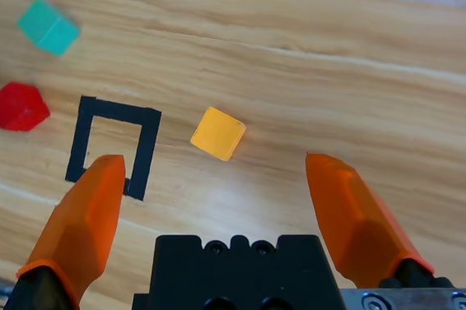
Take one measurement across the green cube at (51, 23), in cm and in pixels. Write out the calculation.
Real size ≈ 4.2 cm
Edges: (35, 44), (60, 13)
Apparent size = √((60 − 35)² + (44 − 13)²) = 40 px
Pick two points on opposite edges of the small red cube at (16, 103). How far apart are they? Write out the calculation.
Real size ≈ 5.6 cm
Edges: (6, 85), (30, 129)
Apparent size = √((30 − 6)² + (129 − 85)²) = 50 px
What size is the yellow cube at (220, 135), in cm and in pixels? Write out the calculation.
Real size ≈ 4.1 cm
Edges: (199, 123), (237, 144)
Apparent size = √((237 − 199)² + (144 − 123)²) = 43 px
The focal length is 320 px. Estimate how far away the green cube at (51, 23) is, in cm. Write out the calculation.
Distance = focal length × real size ÷ apparent size = 320 × 4.2 ÷ 40 = 33.6 cm
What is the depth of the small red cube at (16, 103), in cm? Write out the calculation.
Distance = focal length × real size ÷ apparent size = 320 × 5.6 ÷ 50 = 35.8 cm
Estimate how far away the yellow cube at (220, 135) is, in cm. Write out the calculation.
Distance = focal length × real size ÷ apparent size = 320 × 4.1 ÷ 43 = 30.5 cm
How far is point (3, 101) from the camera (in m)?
0.35
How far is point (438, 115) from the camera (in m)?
0.30
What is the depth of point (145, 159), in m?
0.36
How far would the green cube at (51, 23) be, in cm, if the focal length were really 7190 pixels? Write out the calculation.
Distance = focal length × real size ÷ apparent size = 7190 × 4.2 ÷ 40 = 755.0 cm
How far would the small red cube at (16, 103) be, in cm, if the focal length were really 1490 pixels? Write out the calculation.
Distance = focal length × real size ÷ apparent size = 1490 × 5.6 ÷ 50 = 166.9 cm
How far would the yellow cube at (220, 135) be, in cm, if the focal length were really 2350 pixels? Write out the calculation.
Distance = focal length × real size ÷ apparent size = 2350 × 4.1 ÷ 43 = 224.1 cm
